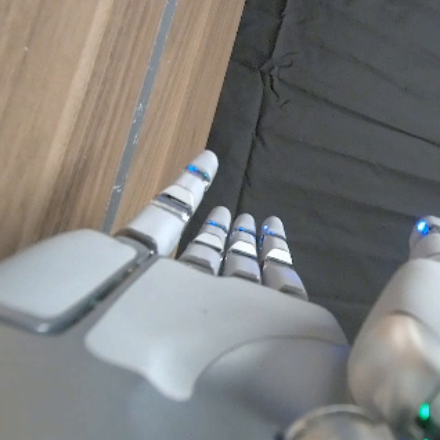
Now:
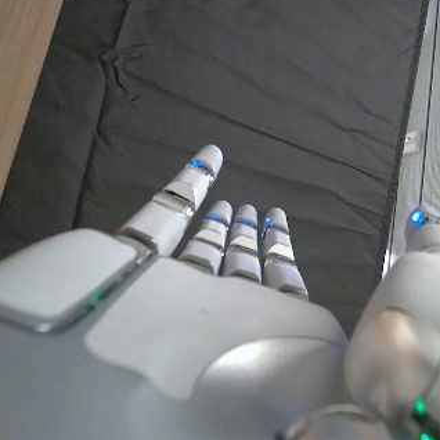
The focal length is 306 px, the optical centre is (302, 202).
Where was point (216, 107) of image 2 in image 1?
[354, 106]
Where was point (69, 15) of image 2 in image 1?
[239, 35]
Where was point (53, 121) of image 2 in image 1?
[224, 125]
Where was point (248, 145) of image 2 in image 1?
[384, 144]
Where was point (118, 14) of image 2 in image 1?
[274, 28]
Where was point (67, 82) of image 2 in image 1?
[235, 92]
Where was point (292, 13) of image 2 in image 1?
[436, 1]
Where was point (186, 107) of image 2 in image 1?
[327, 108]
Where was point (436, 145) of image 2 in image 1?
out of view
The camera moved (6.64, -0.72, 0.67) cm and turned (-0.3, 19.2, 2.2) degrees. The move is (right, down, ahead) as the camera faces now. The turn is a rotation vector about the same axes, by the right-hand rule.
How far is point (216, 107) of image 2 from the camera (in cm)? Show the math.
In image 1: (354, 106)
Lens distortion: small, but non-square pixels can throw off triangulation
Depth by eye ~ 66.5 cm
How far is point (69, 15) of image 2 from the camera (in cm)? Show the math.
In image 1: (239, 35)
Lens distortion: small, but non-square pixels can throw off triangulation
Depth by eye ~ 51.6 cm
